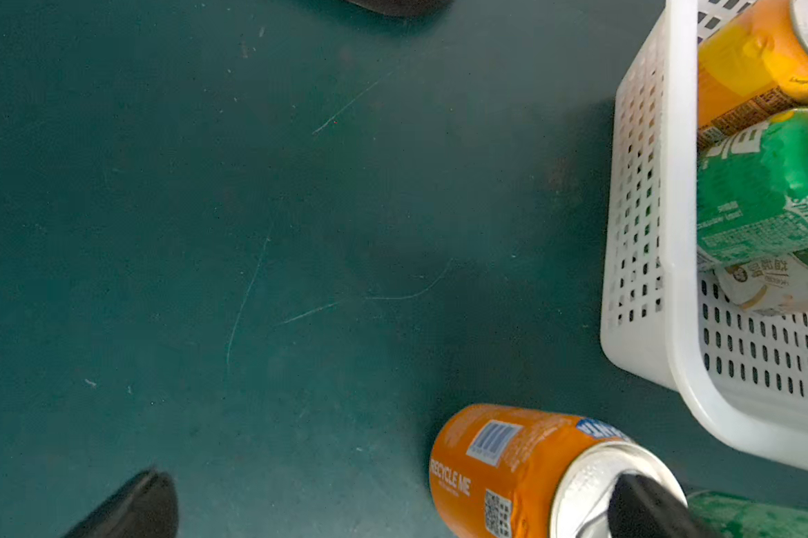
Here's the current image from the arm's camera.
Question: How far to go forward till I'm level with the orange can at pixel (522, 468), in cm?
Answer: 4.9 centimeters

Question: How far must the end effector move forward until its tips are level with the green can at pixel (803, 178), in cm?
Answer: 13.7 centimeters

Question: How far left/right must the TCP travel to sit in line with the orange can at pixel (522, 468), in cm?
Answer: 4.5 centimeters right

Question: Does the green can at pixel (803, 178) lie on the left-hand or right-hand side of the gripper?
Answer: right

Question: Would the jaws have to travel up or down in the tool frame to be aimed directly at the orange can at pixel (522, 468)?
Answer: down

